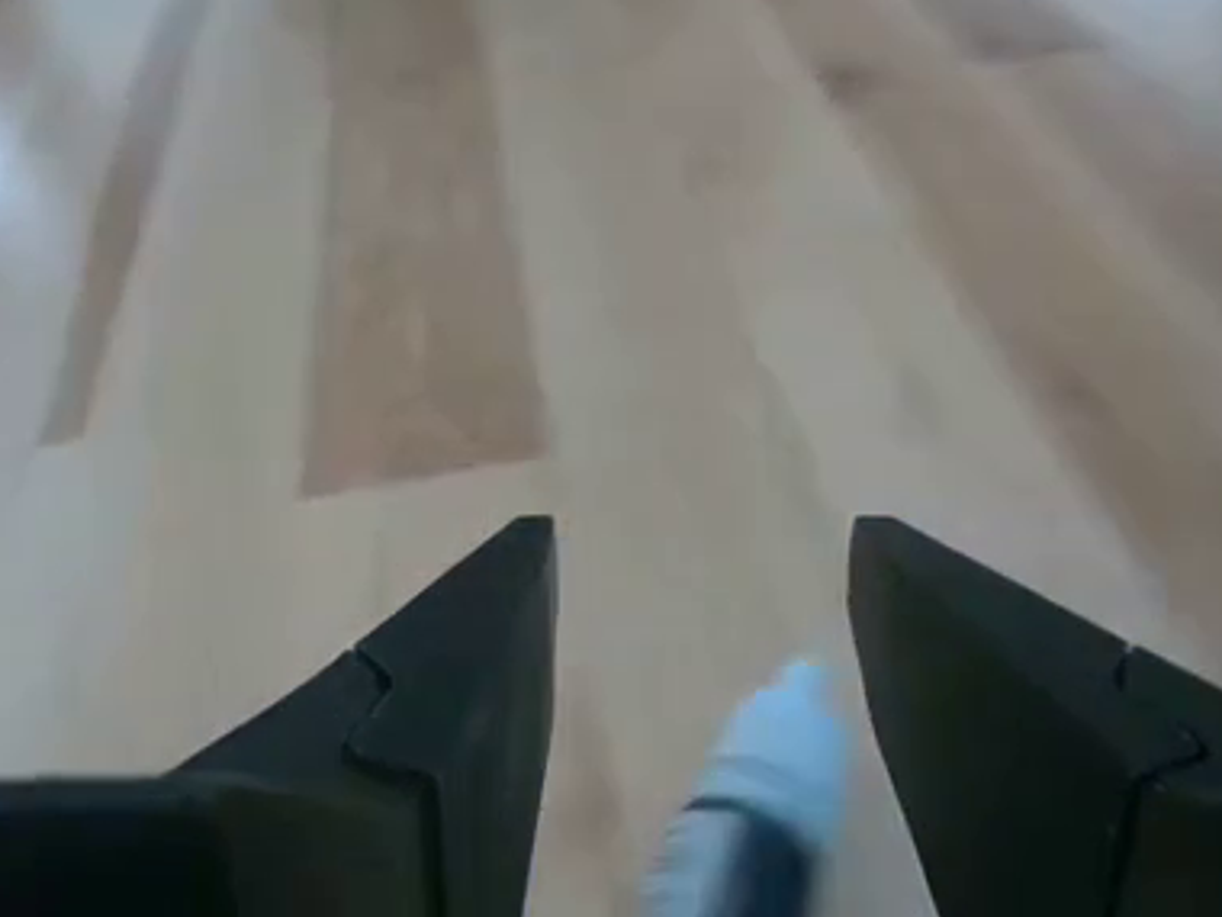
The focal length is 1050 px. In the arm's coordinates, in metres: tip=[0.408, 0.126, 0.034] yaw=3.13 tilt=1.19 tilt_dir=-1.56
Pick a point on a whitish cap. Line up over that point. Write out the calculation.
Whitish cap: at (770, 738)
Where the gripper would land: (700, 736)
Gap right in the picture ≈ 0.009 m
Gap up in the picture ≈ -0.001 m
Picture right, in the arm's axes = (cos(yaw), sin(yaw)) = (cos(3.13), sin(3.13)) = (-1.000, 0.012)
Picture up, in the arm's axes = (-sin(yaw), cos(yaw)) = (-0.012, -1.000)
Move = gap right × picture right + gap up × picture up = 0.009 × (-1.000, 0.012) + (-0.001) × (-0.012, -1.000) = (-0.009, 0.001) m
Target = tip + move = (0.408, 0.126) + (-0.009, 0.001) = (0.399, 0.127) m
Length of the move = √((-0.009)² + 0.001²) = 0.009 m
Lined up to begin with (within 0.02 m)? 0.009 < 0.02, so yes
